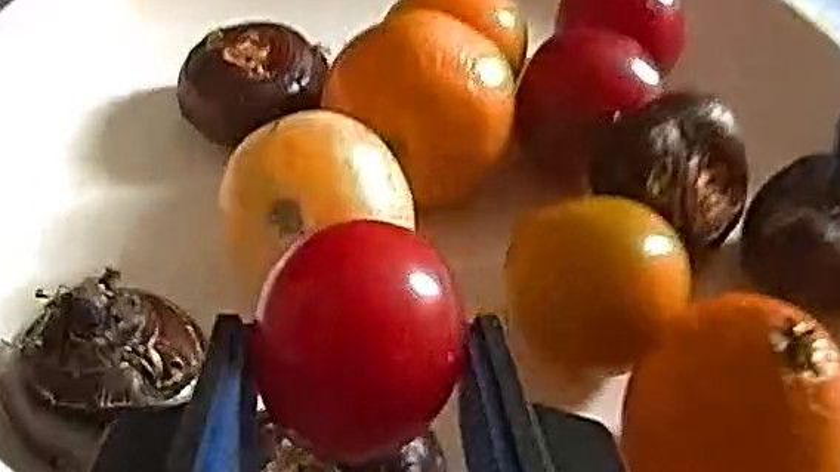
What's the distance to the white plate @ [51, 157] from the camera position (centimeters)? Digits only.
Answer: 23.2
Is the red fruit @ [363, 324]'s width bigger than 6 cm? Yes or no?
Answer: No.
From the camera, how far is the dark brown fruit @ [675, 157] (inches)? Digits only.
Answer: 7.6
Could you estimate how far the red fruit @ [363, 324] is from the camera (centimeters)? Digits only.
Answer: 10.8
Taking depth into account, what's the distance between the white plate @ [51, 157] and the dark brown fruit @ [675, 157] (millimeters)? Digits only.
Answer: 157
